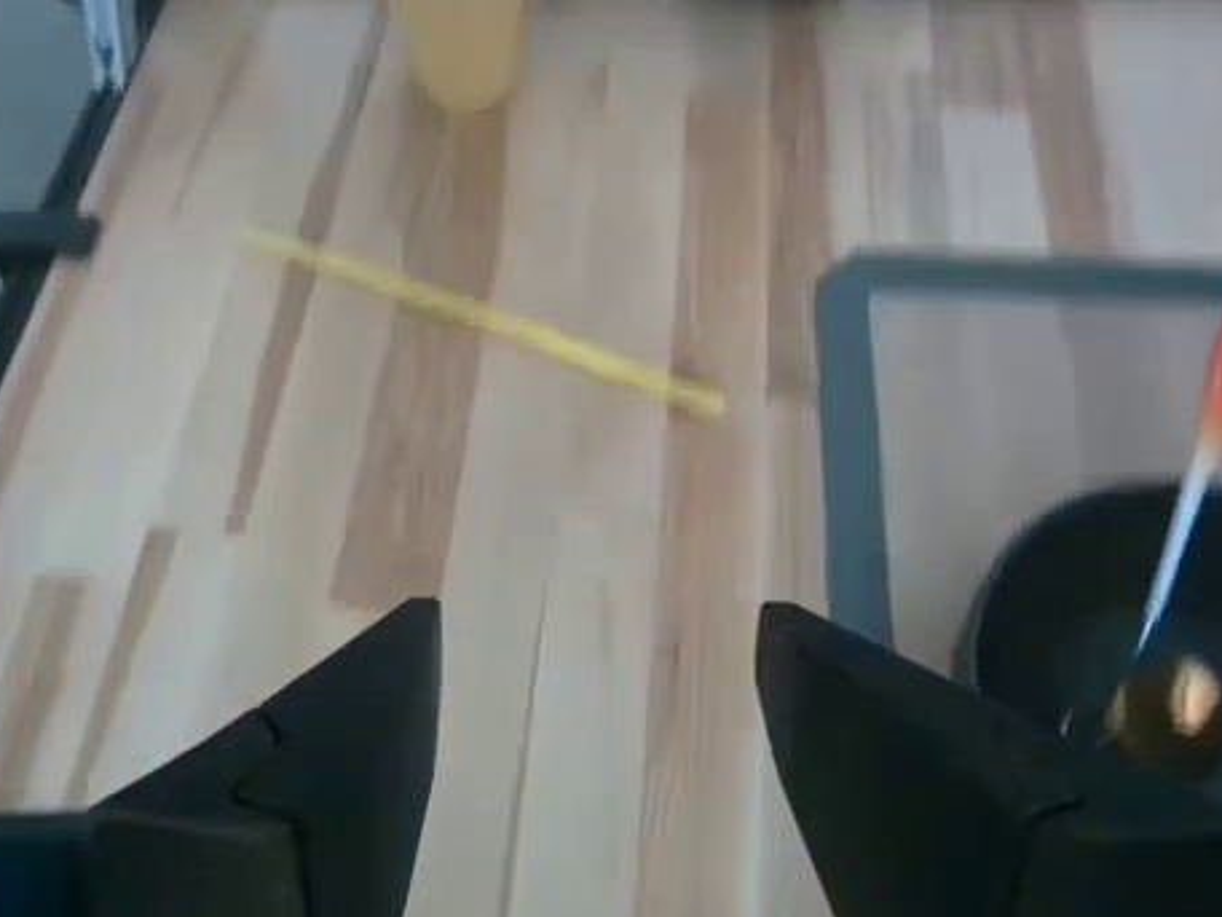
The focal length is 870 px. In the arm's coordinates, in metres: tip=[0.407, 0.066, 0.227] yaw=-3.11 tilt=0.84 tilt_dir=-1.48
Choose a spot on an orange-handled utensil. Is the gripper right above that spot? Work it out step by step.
Orange-handled utensil: at (1209, 459)
Spot straight below the gripper: (587, 835)
Gap right in the picture ≈ 0.199 m
Gap up in the picture ≈ 0.102 m
Picture right, in the arm's axes = (cos(yaw), sin(yaw)) = (cos(-3.11), sin(-3.11)) = (-1.000, -0.032)
Picture up, in the arm's axes = (-sin(yaw), cos(yaw)) = (0.032, -1.000)
Move = gap right · picture right + gap up · picture up = 0.199 · (-1.000, -0.032) + 0.102 · (0.032, -1.000) = (-0.196, -0.108) m
Target = tip + move = (0.407, 0.066) + (-0.196, -0.108) = (0.211, -0.042) m
Distance to move = √((-0.196)² + (-0.108)²) = 0.224 m
Lined up (within 0.02 m)? 0.224 ≥ 0.02, so no
